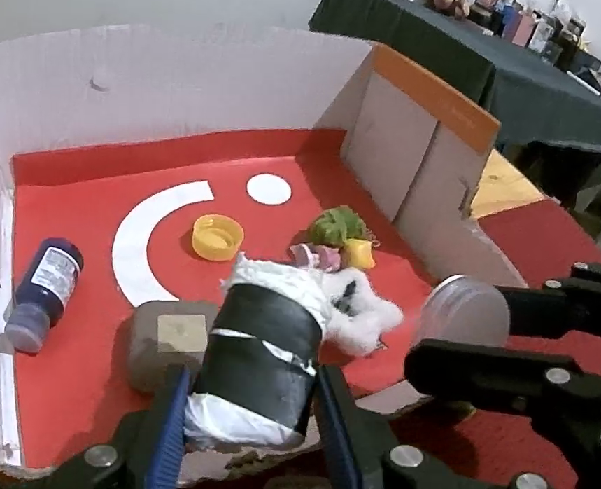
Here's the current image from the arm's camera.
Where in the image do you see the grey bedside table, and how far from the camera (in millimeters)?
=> Can't see any grey bedside table.
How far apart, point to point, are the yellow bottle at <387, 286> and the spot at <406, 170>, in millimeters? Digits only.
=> Not in this picture.
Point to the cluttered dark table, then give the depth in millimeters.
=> <462, 48>, 838 millimetres
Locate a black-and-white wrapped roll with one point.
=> <259, 356>
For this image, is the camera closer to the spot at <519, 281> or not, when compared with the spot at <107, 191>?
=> Yes.
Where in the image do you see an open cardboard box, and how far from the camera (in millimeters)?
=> <182, 83>, 261 millimetres
